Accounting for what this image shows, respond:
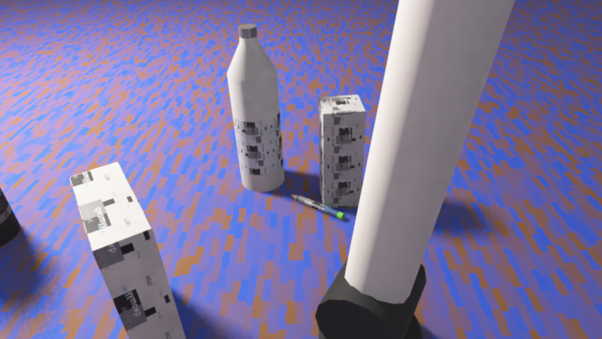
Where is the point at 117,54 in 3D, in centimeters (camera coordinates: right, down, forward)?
(-69.6, -43.6, 160.2)

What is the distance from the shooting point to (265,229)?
750 mm

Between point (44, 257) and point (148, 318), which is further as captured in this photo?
point (44, 257)

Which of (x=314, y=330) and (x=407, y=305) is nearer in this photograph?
(x=407, y=305)

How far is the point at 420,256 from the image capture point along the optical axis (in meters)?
0.42

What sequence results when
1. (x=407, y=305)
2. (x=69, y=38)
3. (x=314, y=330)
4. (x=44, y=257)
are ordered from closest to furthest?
(x=407, y=305) < (x=314, y=330) < (x=44, y=257) < (x=69, y=38)

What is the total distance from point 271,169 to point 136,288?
403 mm

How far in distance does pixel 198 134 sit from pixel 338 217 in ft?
1.54

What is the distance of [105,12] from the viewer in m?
2.18

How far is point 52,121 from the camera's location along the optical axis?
44.91 inches

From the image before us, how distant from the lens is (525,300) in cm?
60.3

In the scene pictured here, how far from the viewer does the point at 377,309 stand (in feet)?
1.44

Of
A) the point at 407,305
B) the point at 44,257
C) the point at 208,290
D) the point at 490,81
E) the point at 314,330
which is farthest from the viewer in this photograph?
the point at 490,81

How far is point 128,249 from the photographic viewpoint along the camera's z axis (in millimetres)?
429

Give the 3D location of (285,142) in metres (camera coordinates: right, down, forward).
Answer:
(-0.036, -0.063, 1.000)

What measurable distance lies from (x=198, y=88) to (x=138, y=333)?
92.6 cm

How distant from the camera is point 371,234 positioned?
40.2 cm

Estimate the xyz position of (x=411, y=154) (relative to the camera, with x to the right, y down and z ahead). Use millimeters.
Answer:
(88, -12, 336)

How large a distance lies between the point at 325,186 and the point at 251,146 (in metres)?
0.16

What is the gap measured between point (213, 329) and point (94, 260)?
0.854ft

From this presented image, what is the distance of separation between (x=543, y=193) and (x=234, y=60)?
62.6 centimetres

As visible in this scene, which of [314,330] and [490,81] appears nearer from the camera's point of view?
[314,330]

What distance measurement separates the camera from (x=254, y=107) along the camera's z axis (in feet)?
2.43
